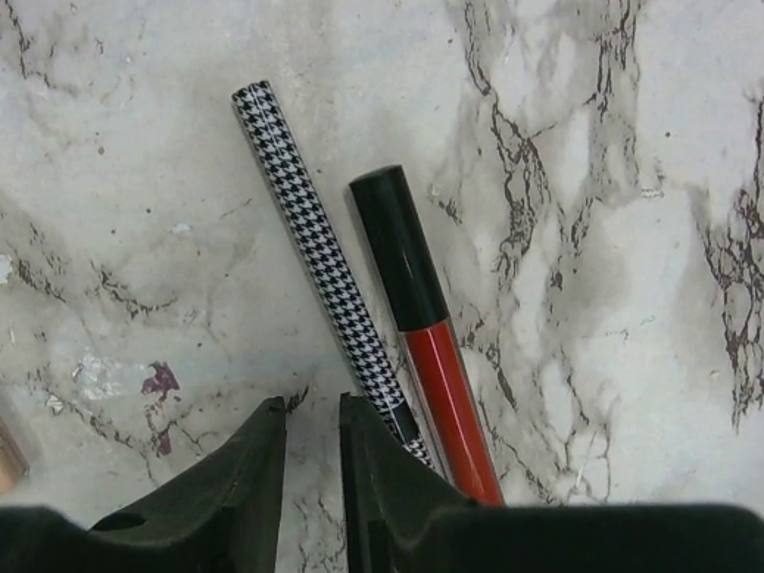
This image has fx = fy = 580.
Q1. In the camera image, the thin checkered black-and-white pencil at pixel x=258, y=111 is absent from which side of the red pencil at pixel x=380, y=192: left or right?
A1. right

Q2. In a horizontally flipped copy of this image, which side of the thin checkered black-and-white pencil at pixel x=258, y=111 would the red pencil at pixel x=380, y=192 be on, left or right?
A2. left

